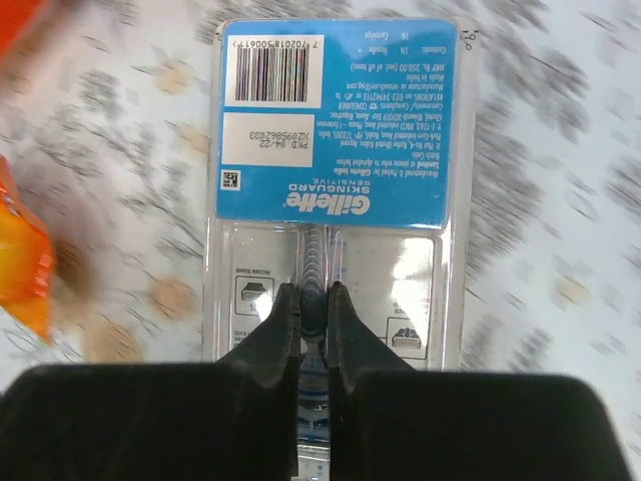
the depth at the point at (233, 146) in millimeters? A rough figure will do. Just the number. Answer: 139
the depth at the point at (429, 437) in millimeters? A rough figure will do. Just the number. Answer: 31
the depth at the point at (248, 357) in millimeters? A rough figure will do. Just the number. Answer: 81
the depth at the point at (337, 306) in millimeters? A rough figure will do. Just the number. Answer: 119
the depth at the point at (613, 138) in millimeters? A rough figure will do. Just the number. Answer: 144
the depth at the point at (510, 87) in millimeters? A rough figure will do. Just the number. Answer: 147
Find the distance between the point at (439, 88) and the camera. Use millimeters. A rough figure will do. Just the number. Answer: 130
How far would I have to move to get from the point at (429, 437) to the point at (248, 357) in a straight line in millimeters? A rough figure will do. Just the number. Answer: 57
